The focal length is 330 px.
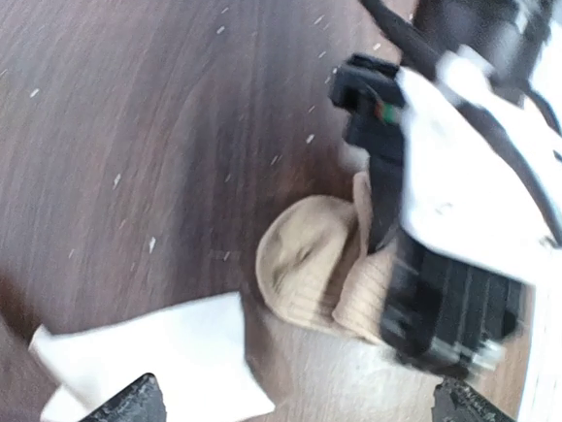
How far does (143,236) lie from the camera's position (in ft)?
0.599

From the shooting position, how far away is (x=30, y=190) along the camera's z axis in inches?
7.05

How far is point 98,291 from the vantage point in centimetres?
17.3

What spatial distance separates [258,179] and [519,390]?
26.2cm

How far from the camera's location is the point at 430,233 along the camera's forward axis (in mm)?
61

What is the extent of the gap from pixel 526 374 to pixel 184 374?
10.22 inches

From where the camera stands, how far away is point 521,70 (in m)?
0.091

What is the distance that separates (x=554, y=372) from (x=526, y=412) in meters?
0.046

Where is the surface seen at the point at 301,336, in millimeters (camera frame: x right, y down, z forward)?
(12, 73, 181)

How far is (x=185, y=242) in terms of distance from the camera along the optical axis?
18.5cm

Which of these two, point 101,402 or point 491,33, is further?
point 101,402

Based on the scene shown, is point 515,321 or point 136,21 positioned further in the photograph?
point 136,21

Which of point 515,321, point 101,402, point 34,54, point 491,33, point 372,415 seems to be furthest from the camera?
point 34,54

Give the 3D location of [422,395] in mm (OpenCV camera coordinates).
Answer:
(94, 123, 180)

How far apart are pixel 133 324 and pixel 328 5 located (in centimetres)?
27.3

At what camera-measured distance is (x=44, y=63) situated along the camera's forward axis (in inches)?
7.80

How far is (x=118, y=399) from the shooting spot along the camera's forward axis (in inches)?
2.80

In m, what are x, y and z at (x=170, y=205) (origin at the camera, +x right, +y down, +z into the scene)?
(-0.066, -0.004, 0.188)

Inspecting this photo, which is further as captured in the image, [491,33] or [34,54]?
[34,54]

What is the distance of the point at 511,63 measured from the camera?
0.292 ft

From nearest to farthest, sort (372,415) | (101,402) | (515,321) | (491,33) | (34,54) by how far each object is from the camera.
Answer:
(515,321), (491,33), (101,402), (372,415), (34,54)

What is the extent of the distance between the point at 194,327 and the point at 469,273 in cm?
15.4

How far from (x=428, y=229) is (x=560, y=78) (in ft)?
1.261
